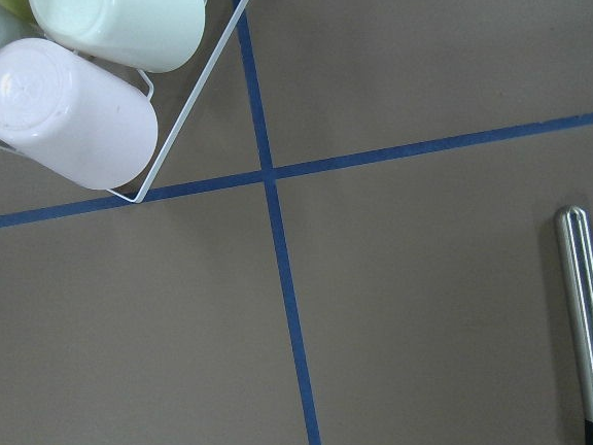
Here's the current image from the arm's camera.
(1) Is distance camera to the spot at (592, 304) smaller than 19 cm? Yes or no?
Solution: no
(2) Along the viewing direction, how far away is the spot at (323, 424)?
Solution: 39.9 cm
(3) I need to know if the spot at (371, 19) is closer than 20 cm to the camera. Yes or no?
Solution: no
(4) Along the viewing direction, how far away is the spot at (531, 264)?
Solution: 40.2 cm
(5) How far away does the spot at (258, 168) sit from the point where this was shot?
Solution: 40.8 cm
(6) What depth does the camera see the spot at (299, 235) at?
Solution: 40.6 cm
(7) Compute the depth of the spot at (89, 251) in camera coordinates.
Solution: 40.6 cm
